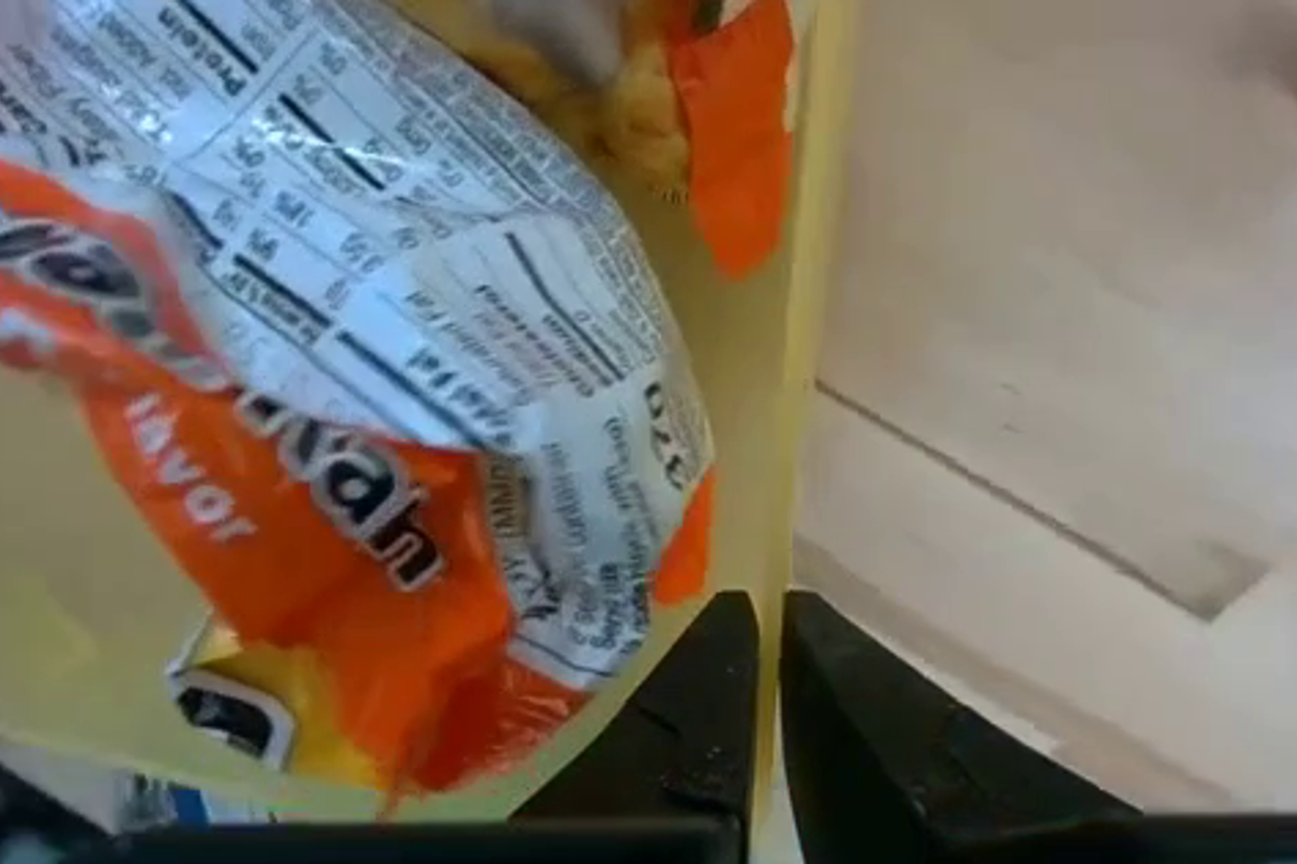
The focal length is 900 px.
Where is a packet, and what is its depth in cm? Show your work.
Pixel: (201, 201)
Edges: (101, 448), (513, 102)
Span in the image = sqrt((513 - 101)^2 + (448 - 102)^2) = 538 px
True span ≈ 6.5 cm
Distance from the camera = focal length * true span / span in the image = 900 * 6.5 / 538 = 10.9 cm
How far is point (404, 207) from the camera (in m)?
0.103
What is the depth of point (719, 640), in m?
0.092
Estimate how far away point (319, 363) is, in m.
0.102
